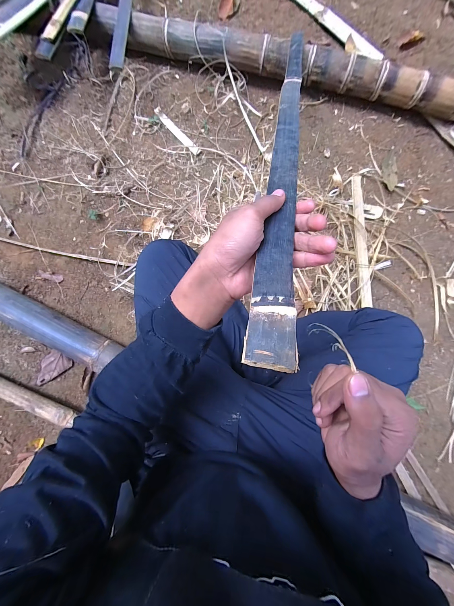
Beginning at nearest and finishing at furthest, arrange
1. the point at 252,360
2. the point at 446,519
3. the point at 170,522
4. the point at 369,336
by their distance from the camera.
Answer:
1. the point at 252,360
2. the point at 170,522
3. the point at 369,336
4. the point at 446,519

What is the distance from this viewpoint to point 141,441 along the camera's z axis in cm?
26.4

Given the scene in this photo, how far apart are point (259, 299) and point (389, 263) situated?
623mm

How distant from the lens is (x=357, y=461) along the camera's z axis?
16.4 centimetres

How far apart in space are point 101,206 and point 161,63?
1.636ft

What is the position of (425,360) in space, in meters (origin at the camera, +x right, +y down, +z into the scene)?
(0.545, 0.158, 0.622)

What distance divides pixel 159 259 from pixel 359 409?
371 millimetres

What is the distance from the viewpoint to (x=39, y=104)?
2.383 feet

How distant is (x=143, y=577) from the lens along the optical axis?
15.3 cm

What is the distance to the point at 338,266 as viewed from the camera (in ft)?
2.013

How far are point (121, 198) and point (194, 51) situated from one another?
0.471 m

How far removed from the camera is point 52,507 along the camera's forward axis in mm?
168

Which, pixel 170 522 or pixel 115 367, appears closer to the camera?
pixel 170 522

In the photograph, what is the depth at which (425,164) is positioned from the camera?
670mm

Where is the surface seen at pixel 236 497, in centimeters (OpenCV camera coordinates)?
(1.0, 21.2, 24.7)

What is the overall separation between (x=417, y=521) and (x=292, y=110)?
2.836 ft

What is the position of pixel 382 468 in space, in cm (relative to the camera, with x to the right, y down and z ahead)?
(11.5, 12.2, 16.7)

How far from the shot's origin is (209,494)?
0.243 m

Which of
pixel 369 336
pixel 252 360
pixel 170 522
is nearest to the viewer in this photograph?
pixel 252 360

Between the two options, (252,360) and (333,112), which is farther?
(333,112)

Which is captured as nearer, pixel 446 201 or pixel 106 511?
pixel 106 511

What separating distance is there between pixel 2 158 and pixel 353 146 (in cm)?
109.5

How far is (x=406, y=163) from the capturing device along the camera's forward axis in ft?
2.192
